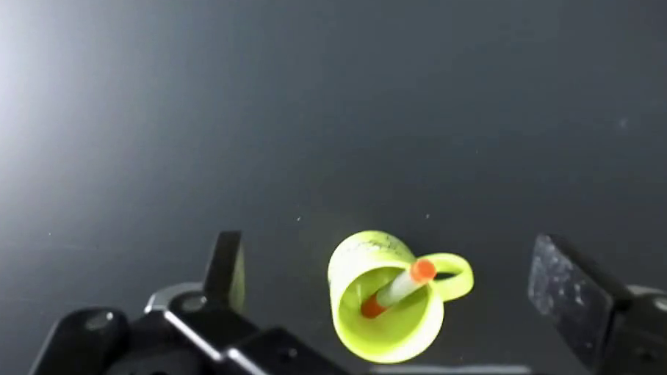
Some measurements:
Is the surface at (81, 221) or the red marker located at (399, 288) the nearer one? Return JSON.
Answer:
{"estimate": "red marker located at (399, 288)"}
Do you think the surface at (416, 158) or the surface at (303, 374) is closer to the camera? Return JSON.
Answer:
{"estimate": "surface at (303, 374)"}
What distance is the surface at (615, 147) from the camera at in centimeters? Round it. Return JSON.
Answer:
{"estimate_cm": 52}
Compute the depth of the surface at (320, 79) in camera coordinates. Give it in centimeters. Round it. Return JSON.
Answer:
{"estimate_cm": 48}
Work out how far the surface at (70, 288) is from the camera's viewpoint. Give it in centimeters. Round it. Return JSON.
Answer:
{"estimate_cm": 51}
